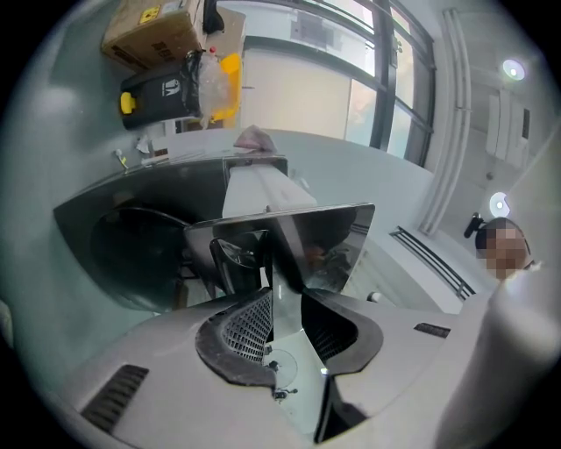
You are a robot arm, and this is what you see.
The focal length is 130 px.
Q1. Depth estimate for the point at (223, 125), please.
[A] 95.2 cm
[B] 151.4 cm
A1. A

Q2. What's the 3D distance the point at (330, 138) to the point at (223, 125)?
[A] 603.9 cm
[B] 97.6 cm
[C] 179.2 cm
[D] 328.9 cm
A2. B

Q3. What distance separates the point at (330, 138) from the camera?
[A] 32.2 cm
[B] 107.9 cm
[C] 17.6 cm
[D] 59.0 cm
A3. B

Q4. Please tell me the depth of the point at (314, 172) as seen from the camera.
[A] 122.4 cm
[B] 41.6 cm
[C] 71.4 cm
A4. A

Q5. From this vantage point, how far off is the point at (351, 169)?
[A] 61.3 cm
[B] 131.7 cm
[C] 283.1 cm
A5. B

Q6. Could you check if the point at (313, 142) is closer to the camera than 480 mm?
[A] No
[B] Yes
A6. A

